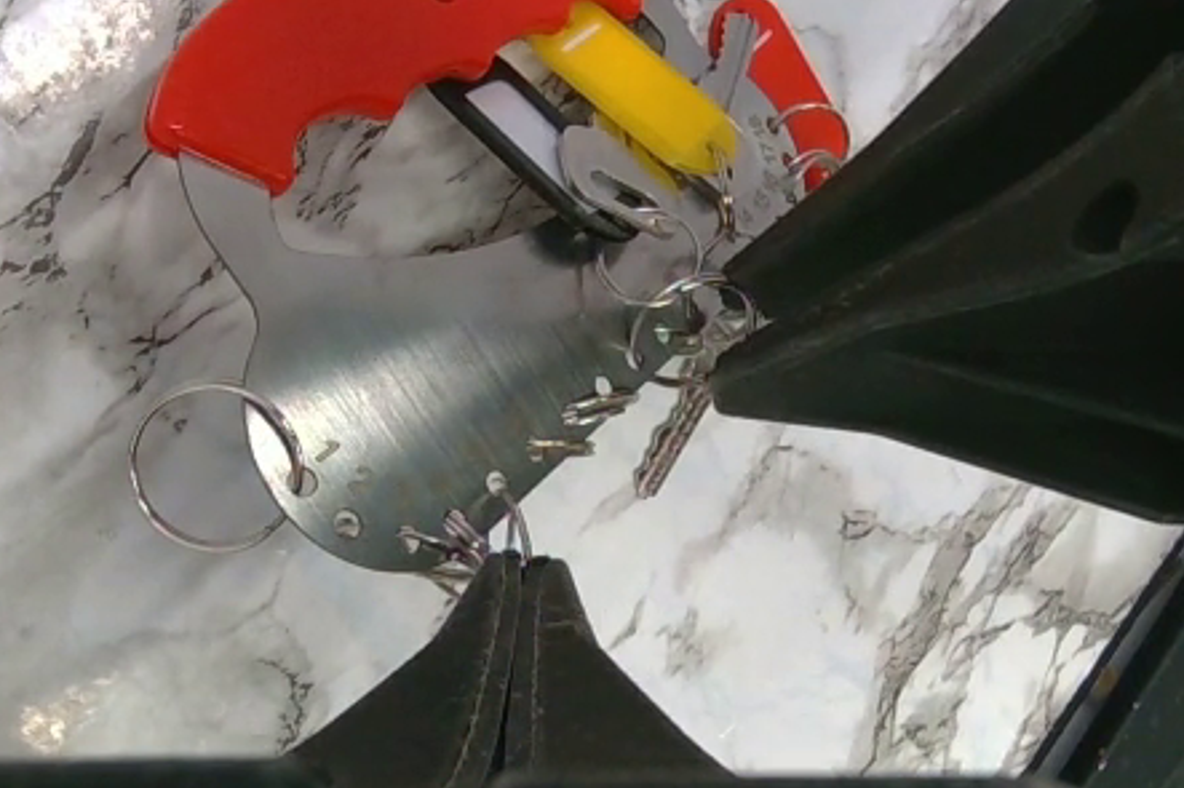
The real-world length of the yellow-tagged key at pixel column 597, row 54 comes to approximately 0.04 m.
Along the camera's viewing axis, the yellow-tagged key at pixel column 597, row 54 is 0.19 m out.
